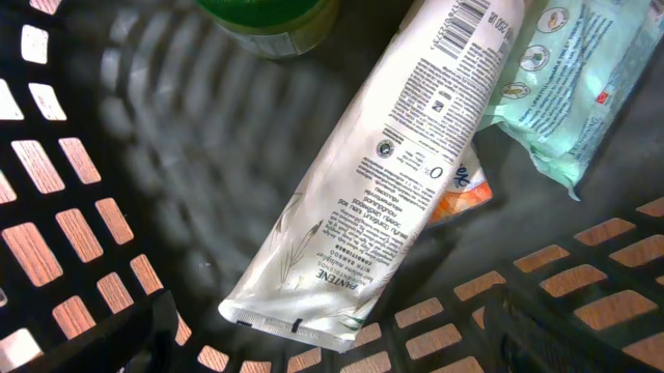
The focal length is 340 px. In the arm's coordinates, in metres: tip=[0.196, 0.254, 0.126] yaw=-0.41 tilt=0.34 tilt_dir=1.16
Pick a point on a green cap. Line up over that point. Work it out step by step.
Green cap: pixel (280, 15)
Spot straight below the gripper: (331, 249)
Gap right in the picture ≈ -0.020 m
Gap up in the picture ≈ 0.095 m
Picture right, in the arm's axes = (cos(yaw), sin(yaw)) = (cos(-0.41), sin(-0.41)) = (0.917, -0.399)
Picture up, in the arm's axes = (-sin(yaw), cos(yaw)) = (0.399, 0.917)
Move = gap right · picture right + gap up · picture up = -0.020 · (0.917, -0.399) + 0.095 · (0.399, 0.917) = (0.020, 0.095) m
Goal = tip + move = (0.196, 0.254) + (0.020, 0.095) = (0.216, 0.349) m
Length of the move = √(0.020² + 0.095²) = 0.097 m
Lined up before moving (within 0.02 m)? 0.097 ≥ 0.02, so no
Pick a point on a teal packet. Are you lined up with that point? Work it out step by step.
Teal packet: pixel (586, 41)
Spot straight below the gripper: (331, 249)
Gap right in the picture ≈ 0.116 m
Gap up in the picture ≈ 0.094 m
Picture right, in the arm's axes = (cos(yaw), sin(yaw)) = (cos(-0.41), sin(-0.41)) = (0.917, -0.399)
Picture up, in the arm's axes = (-sin(yaw), cos(yaw)) = (0.399, 0.917)
Move = gap right · picture right + gap up · picture up = 0.116 · (0.917, -0.399) + 0.094 · (0.399, 0.917) = (0.144, 0.040) m
Goal = tip + move = (0.196, 0.254) + (0.144, 0.040) = (0.340, 0.294) m
Length of the move = √(0.144² + 0.040²) = 0.149 m
Lined up (within 0.02 m)? 0.149 ≥ 0.02, so no
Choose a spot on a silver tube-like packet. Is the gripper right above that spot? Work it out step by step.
Silver tube-like packet: pixel (351, 222)
Spot straight below the gripper: (331, 249)
Gap right in the picture ≈ 0.009 m
Gap up in the picture ≈ 0.013 m
Picture right, in the arm's axes = (cos(yaw), sin(yaw)) = (cos(-0.41), sin(-0.41)) = (0.917, -0.399)
Picture up, in the arm's axes = (-sin(yaw), cos(yaw)) = (0.399, 0.917)
Move = gap right · picture right + gap up · picture up = 0.009 · (0.917, -0.399) + 0.013 · (0.399, 0.917) = (0.013, 0.008) m
Goal = tip + move = (0.196, 0.254) + (0.013, 0.008) = (0.209, 0.262) m
Length of the move = √(0.013² + 0.008²) = 0.015 m
Lined up (within 0.02 m)? 0.015 < 0.02, so yes
